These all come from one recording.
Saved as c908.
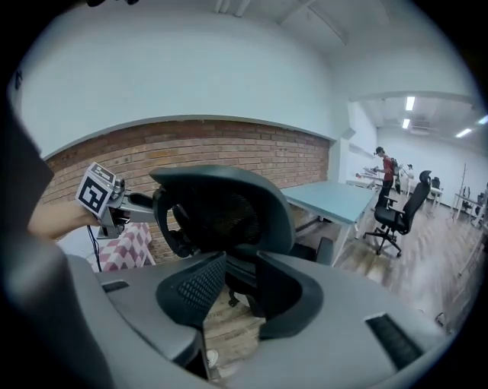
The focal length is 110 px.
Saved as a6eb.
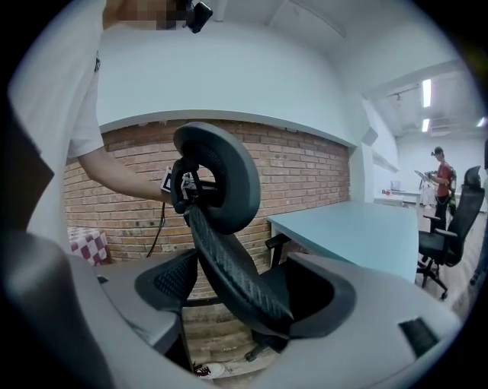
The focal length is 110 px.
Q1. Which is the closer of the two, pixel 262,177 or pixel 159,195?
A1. pixel 159,195

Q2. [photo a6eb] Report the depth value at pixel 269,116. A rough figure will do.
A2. 2 feet

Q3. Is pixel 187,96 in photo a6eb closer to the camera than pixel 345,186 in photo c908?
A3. yes

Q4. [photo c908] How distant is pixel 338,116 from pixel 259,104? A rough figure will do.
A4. 5 feet

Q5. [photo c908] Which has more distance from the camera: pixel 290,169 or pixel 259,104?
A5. pixel 290,169

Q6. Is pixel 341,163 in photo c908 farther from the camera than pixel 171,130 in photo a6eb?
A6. yes

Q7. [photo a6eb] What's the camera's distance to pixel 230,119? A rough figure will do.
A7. 2 feet

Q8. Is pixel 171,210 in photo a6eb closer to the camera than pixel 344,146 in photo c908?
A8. yes

